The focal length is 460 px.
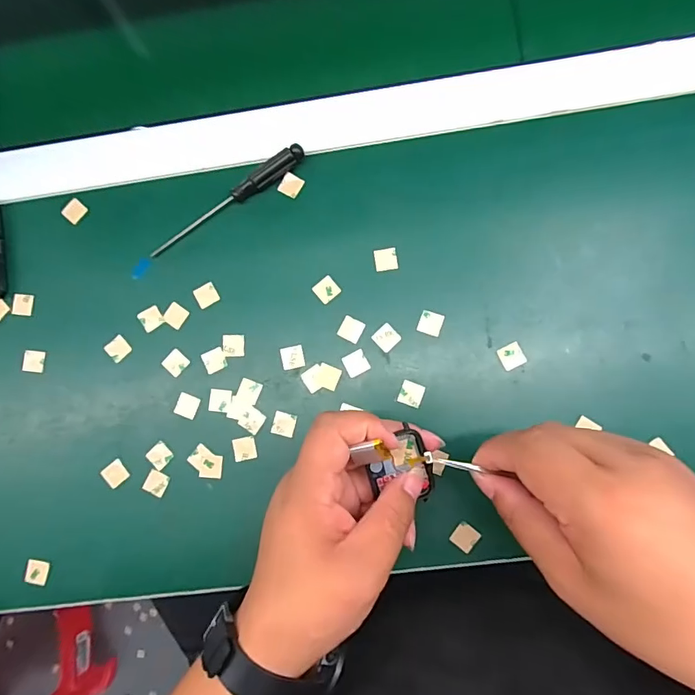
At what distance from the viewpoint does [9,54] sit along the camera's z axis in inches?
22.86

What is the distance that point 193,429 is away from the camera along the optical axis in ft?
1.063

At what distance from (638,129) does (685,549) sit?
28.8 centimetres

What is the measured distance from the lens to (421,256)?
325 millimetres

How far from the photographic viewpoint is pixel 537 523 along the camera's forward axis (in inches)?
8.54

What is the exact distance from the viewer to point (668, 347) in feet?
0.998

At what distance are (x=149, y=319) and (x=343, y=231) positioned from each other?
155mm

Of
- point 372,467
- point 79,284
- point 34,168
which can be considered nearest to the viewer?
point 372,467

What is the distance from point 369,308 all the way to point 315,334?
1.67 inches

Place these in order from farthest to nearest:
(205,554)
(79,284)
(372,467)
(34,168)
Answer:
(34,168) > (79,284) > (205,554) > (372,467)

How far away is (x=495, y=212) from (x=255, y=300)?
0.185 metres

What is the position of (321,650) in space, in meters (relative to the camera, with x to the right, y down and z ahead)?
(-0.013, 0.154, 0.231)

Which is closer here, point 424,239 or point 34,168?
point 424,239

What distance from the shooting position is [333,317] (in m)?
0.323

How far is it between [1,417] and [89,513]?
0.322ft

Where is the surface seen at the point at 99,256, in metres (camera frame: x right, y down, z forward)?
(-0.186, -0.068, 0.341)

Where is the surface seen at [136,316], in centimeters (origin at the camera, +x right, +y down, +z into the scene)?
(-15.5, -2.2, 33.4)

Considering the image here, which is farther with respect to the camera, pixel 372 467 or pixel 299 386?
pixel 299 386

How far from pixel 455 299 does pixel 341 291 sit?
0.264 feet

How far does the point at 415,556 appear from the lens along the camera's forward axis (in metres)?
0.300

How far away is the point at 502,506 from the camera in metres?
0.234

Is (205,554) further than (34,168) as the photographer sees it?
No

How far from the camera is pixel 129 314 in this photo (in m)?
0.334
